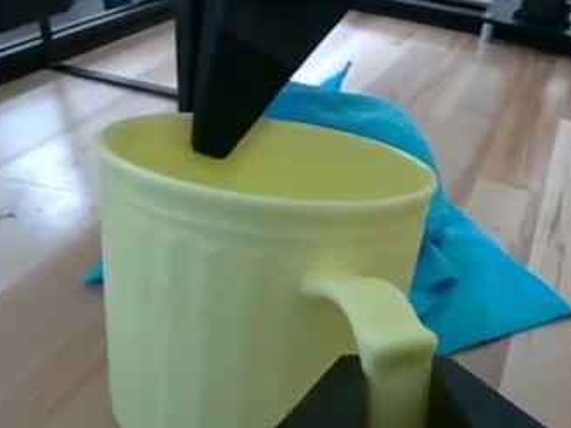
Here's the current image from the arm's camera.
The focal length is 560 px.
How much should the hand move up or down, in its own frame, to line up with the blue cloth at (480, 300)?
4.4 cm down.
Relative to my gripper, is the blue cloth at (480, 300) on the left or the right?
Right.
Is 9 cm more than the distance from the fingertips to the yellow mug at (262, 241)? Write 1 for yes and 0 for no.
1
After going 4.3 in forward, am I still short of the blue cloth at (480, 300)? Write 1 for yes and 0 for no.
1
